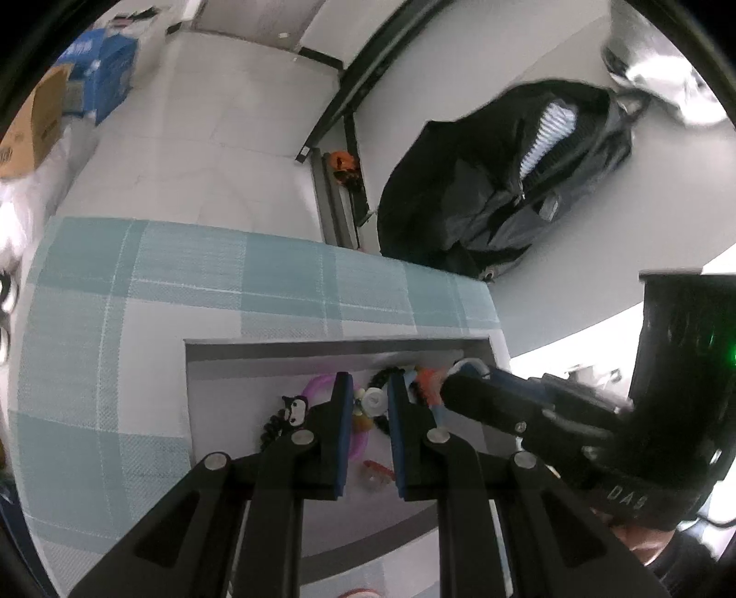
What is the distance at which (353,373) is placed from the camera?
0.580ft

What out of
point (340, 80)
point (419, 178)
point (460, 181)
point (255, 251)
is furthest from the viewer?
point (340, 80)

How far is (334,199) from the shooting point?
847mm

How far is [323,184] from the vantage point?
2.785ft

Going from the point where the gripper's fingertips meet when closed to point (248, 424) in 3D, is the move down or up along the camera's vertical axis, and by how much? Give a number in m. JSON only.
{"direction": "down", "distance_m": 0.024}

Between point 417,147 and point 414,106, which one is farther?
point 414,106

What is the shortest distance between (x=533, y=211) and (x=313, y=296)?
0.998ft

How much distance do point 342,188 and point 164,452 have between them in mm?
949

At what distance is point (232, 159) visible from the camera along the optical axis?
70.9 centimetres

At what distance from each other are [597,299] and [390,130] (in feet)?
2.859

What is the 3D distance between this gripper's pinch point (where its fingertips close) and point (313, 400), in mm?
35

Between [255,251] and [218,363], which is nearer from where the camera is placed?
[218,363]

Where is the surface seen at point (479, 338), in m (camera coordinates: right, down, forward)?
(0.074, 0.017, 0.176)

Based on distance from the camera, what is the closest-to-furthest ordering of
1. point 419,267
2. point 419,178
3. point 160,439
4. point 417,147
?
1. point 160,439
2. point 419,267
3. point 419,178
4. point 417,147

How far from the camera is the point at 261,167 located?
764 mm

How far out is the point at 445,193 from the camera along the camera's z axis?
0.343 meters

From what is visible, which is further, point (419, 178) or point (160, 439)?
point (419, 178)

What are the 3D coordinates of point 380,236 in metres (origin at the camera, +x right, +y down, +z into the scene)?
(0.022, -0.137, 0.492)

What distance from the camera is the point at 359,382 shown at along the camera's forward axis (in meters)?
0.178

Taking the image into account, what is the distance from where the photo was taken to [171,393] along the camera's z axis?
0.383ft

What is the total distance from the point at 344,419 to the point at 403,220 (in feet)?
1.292

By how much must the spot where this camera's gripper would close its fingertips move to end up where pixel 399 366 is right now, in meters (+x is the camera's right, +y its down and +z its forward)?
(0.022, 0.002, 0.061)

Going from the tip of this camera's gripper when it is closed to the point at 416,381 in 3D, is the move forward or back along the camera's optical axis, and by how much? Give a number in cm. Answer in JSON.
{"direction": "forward", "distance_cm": 5.9}

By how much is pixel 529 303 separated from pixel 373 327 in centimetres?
31.2

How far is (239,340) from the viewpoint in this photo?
0.094 m

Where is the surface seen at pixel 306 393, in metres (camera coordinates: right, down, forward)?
(-0.032, 0.042, 0.143)

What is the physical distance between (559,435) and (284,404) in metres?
0.135
